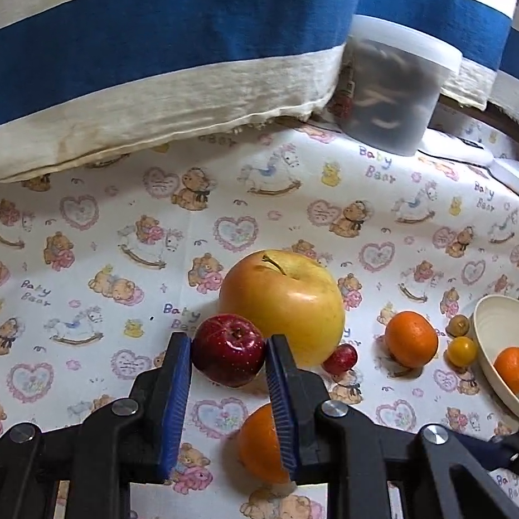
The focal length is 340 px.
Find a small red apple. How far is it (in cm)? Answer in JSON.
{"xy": [227, 346], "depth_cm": 11.5}
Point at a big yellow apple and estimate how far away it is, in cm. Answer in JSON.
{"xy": [286, 294], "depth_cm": 20.5}
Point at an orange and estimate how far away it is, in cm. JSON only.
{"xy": [410, 339], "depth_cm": 23.7}
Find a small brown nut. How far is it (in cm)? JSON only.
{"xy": [460, 326], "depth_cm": 28.1}
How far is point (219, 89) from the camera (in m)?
0.191
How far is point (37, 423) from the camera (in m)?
0.174
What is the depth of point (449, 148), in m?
0.283
